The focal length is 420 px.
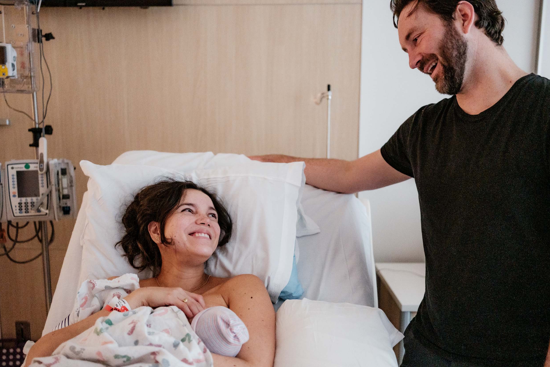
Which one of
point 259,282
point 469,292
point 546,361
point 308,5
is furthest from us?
point 308,5

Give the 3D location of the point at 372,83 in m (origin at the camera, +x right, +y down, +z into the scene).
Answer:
(0.54, -0.55, 2.35)

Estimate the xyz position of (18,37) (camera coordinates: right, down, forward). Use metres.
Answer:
(-1.27, -0.72, 2.09)

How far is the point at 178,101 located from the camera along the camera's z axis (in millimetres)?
2426

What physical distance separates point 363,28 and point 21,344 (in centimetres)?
269

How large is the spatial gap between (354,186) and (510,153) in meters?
0.68

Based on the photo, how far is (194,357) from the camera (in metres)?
0.93

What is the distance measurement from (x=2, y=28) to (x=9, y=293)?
153cm

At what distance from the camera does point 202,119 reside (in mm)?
2434

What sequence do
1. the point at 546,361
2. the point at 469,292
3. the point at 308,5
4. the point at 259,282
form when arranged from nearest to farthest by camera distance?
the point at 546,361, the point at 469,292, the point at 259,282, the point at 308,5

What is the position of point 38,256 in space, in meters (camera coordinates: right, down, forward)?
(-1.41, 0.43, 2.53)

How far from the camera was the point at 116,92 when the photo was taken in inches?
95.8

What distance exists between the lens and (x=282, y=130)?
2410 mm

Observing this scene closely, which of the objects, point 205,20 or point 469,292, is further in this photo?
point 205,20

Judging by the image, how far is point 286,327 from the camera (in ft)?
3.93

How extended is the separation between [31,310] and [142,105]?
1.41 meters

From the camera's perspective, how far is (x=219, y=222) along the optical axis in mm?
1463

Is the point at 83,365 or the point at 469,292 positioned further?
the point at 469,292

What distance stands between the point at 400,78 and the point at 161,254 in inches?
63.0

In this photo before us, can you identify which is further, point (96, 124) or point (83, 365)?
point (96, 124)

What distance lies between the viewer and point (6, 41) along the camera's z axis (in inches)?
84.3

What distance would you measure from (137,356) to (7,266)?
2.10 m

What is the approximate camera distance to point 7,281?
255cm
